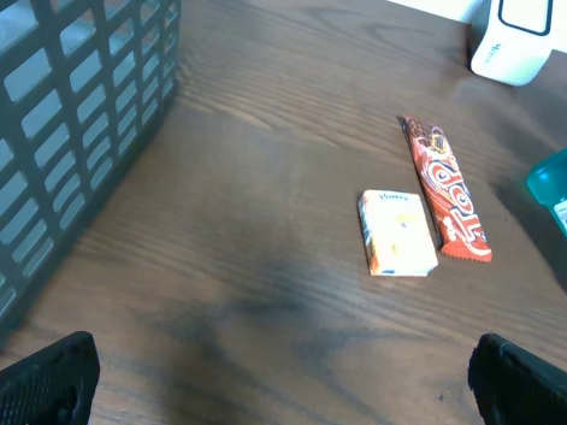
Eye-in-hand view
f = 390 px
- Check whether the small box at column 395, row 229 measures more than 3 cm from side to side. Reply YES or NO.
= YES
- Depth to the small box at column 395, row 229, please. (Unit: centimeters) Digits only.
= 33.5
